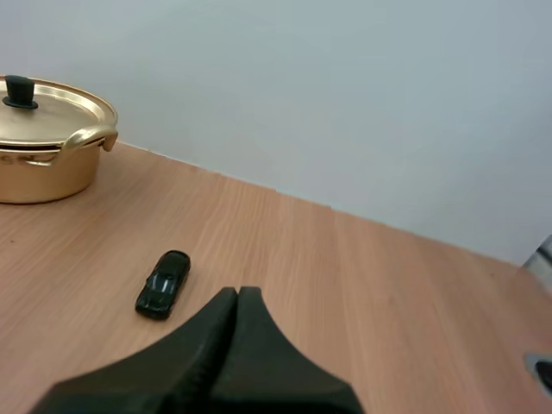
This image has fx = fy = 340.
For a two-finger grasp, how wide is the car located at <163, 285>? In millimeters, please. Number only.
28
